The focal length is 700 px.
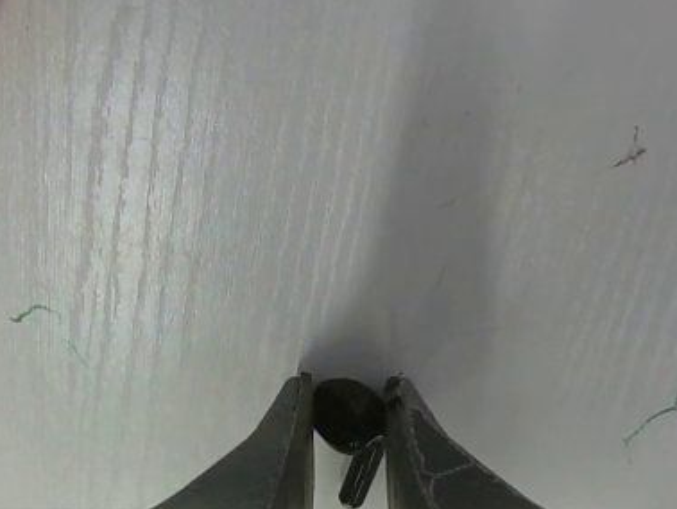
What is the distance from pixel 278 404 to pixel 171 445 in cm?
4.5

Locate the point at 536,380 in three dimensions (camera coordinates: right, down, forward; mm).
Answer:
(42, 27, 146)

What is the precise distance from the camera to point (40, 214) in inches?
5.53

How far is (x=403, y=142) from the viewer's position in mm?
132

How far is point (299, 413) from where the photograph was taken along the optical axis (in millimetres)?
119

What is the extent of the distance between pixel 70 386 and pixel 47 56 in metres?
0.068

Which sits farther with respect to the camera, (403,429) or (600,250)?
(600,250)

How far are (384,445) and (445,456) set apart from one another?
5.6cm

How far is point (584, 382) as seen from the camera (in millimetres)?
146

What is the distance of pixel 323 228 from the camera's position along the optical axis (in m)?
0.138

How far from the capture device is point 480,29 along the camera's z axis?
0.411ft

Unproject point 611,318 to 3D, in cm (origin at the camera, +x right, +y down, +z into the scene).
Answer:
(5.6, 1.3, 14.1)

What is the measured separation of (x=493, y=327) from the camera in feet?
0.469

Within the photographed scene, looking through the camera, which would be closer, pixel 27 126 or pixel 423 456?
pixel 423 456

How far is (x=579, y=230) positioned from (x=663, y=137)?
2.2 centimetres

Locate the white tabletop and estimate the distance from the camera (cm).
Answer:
(649, 239), 13.5 cm

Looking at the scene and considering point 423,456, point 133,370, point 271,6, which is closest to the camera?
point 423,456

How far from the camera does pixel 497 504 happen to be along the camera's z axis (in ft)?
0.259
